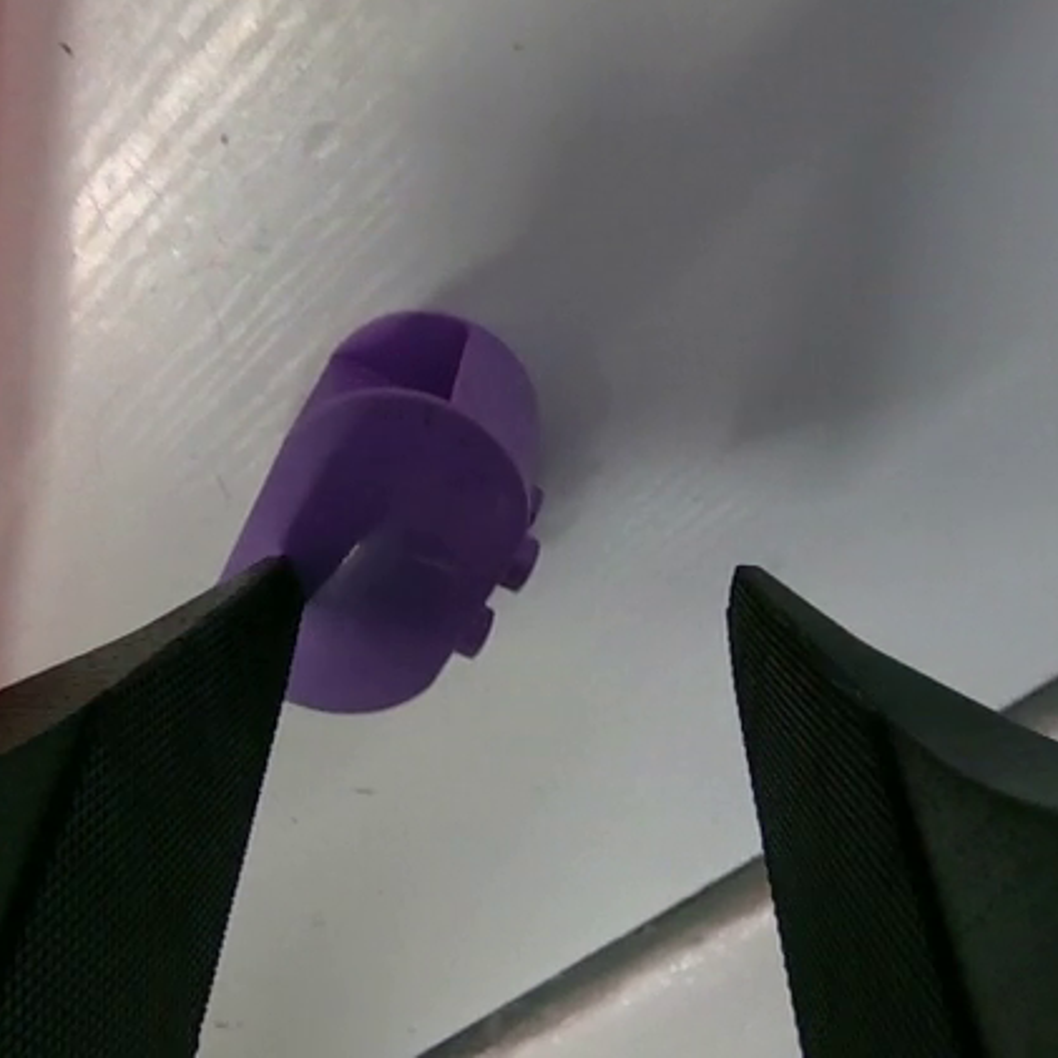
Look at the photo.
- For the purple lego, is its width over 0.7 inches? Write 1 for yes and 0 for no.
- 1
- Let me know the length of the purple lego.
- ~2.7 inches
